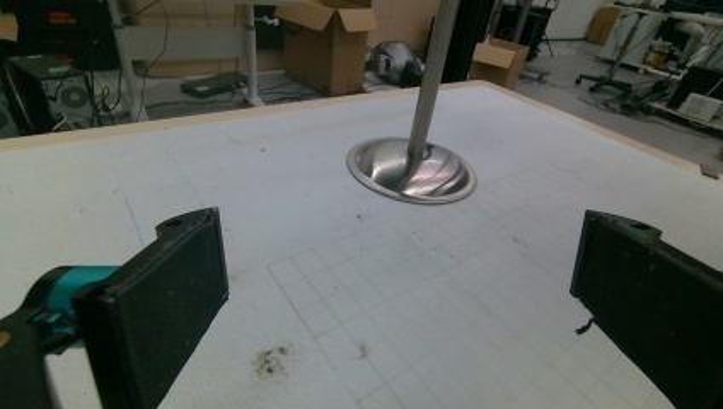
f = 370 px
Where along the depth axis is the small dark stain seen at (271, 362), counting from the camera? Estimated at 217 mm.
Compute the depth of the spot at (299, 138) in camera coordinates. Approximately 458 mm.
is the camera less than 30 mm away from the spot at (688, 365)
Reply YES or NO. NO
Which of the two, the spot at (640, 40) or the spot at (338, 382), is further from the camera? It would be the spot at (640, 40).
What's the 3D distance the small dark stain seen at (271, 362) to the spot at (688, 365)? Roughly 200 mm.
